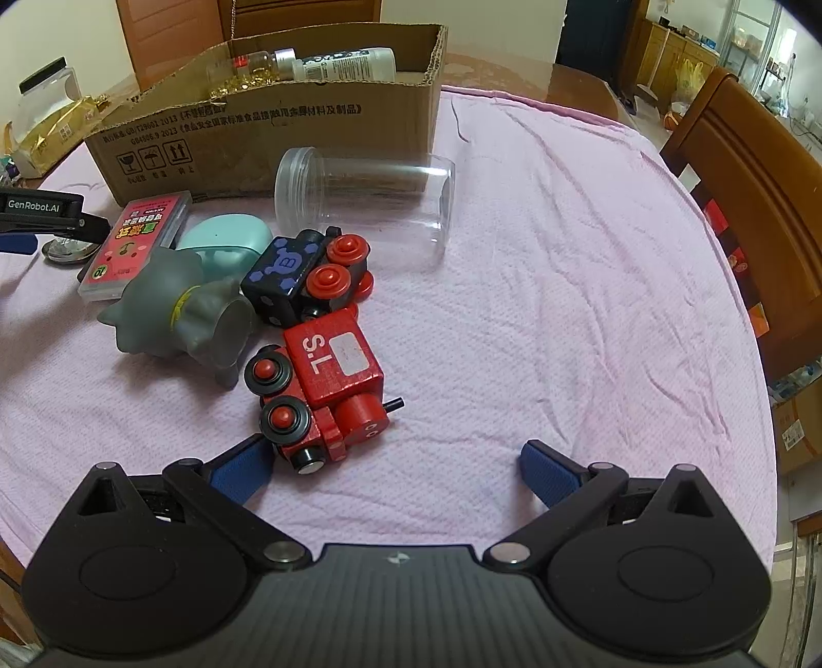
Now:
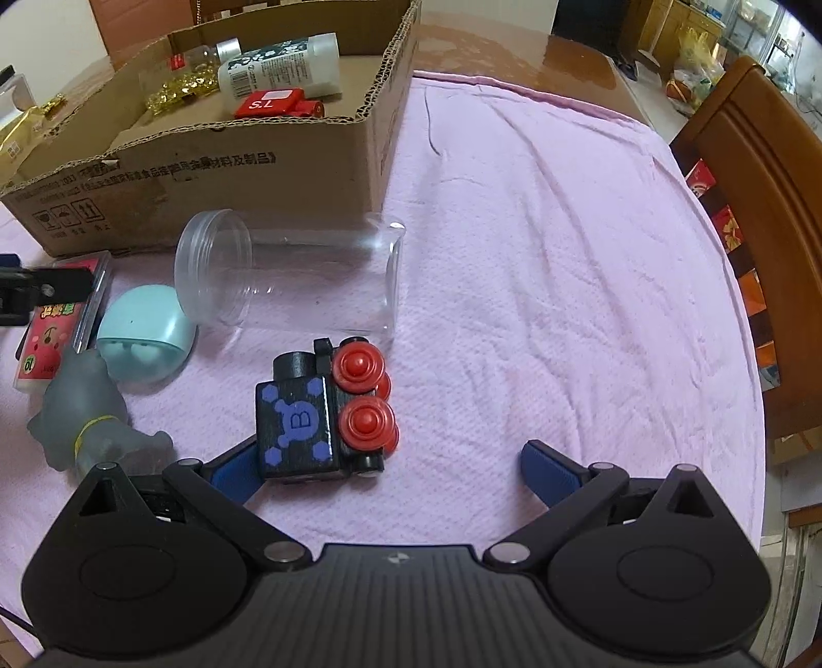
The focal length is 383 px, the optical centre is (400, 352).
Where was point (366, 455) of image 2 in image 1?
moved
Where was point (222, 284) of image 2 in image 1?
[311, 196]
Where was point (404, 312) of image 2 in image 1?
[451, 236]
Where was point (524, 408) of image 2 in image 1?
[552, 302]
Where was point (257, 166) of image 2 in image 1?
[344, 116]
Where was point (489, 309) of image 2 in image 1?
[517, 238]
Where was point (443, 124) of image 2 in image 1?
[469, 123]
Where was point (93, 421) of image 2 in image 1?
[183, 285]
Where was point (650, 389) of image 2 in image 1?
[652, 301]
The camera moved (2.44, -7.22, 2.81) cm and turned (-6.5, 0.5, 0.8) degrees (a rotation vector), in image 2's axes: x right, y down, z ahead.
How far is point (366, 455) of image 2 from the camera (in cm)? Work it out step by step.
Same point in image 1: it moved, so can't triangulate
Depth ≈ 12.8 cm
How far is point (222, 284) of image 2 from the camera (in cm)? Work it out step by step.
Same point in image 1: (311, 196)
Lens distortion: too large to triangulate
Depth ≈ 14.3 cm
